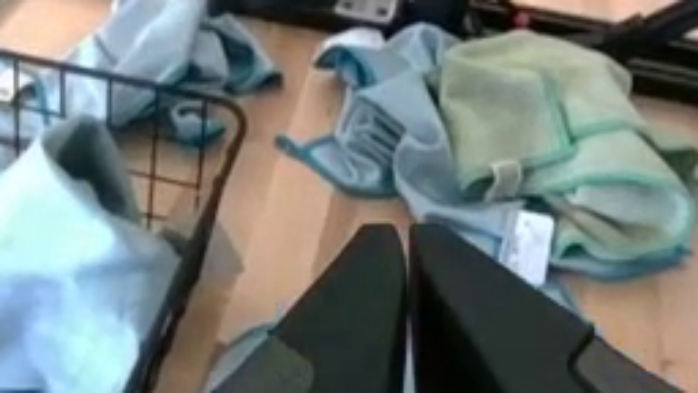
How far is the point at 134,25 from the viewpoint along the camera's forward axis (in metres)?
0.64

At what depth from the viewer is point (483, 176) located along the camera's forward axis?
23.19 inches

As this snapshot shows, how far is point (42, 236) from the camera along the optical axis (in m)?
0.41

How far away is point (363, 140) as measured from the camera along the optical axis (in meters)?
0.63

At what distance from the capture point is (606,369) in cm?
7.0

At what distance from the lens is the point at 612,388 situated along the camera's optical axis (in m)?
0.07

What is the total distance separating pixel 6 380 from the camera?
17.25 inches

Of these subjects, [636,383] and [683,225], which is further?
[683,225]

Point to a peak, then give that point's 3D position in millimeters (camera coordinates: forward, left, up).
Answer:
[151,17], at (648, 148, 134)

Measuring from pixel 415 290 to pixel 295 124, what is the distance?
1.908 feet

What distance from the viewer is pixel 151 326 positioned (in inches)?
16.40

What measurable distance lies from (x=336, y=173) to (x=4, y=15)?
31.8 centimetres

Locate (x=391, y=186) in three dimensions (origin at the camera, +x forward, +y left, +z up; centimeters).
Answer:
(62.6, -2.9, 0.8)

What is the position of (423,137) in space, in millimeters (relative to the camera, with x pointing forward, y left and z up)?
(599, -50, 41)

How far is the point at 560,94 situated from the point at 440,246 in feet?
1.79

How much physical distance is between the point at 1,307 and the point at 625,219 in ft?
1.29

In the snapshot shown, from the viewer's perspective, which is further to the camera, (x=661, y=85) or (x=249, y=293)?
(x=661, y=85)

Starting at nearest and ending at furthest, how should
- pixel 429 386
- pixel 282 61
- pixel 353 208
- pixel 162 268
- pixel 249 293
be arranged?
pixel 429 386, pixel 162 268, pixel 249 293, pixel 353 208, pixel 282 61
